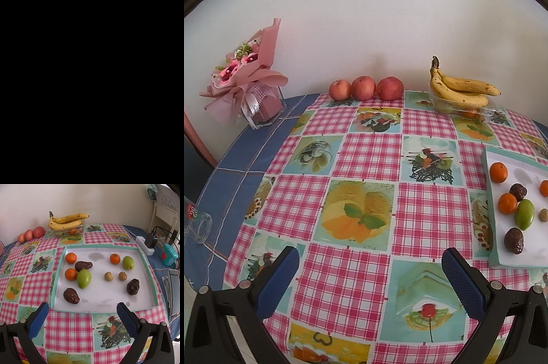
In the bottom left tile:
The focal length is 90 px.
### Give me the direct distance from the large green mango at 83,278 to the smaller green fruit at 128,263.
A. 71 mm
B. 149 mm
B.

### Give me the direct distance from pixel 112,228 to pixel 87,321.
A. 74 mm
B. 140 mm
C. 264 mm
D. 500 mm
D.

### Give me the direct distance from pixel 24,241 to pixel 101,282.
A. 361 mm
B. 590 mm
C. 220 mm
B.

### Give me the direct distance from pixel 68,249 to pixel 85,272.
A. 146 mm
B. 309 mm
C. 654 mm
A.

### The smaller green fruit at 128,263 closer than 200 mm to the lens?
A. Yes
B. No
B.

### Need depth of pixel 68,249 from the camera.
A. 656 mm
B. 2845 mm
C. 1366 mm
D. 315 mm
D.

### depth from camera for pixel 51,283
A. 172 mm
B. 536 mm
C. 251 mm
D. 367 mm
C.

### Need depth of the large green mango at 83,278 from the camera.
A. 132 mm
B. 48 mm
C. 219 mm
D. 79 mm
C.

